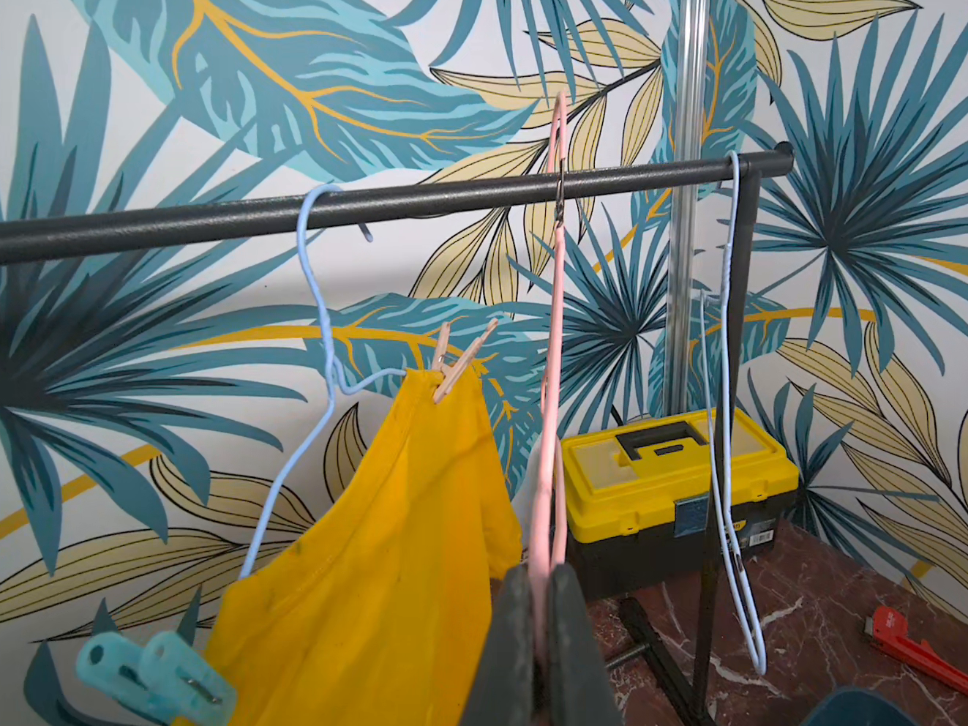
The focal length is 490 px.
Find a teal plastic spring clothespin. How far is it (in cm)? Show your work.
Location: (161, 678)
Endpoints: (88, 641), (234, 708)
Apparent size = √((234 − 88)² + (708 − 641)²) = 161 px
Real size ≈ 5.4 cm
Depth = focal length × real size / apparent size = 490 × 5.4 / 161 = 16.4 cm
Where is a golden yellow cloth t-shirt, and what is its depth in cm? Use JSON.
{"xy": [346, 641], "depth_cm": 24.1}
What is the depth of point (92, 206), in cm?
41.9
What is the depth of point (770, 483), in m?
0.727
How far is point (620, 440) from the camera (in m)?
0.785
